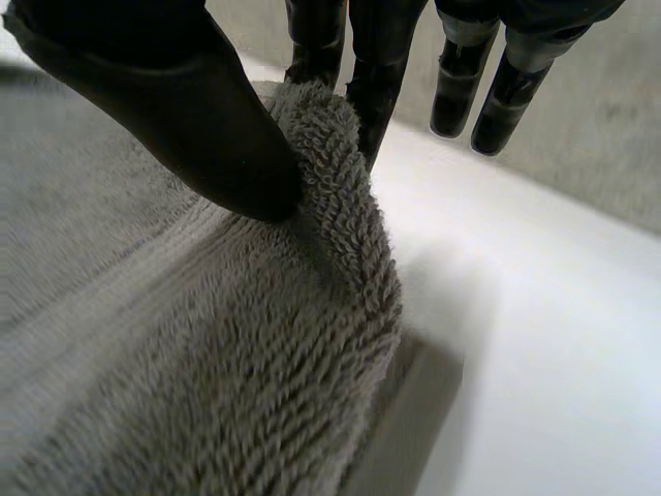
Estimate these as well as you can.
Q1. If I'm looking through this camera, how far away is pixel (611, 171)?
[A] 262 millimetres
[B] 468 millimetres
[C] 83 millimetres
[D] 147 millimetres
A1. [B]

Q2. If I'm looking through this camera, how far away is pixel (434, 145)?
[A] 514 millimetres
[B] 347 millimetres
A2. [A]

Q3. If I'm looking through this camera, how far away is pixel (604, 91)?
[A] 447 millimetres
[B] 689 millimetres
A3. [A]

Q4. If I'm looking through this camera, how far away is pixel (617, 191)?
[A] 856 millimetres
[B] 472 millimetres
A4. [B]

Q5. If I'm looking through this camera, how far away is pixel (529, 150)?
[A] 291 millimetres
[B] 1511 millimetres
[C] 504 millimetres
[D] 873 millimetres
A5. [C]

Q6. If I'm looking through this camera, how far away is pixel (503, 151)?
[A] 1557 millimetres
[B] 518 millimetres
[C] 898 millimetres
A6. [B]

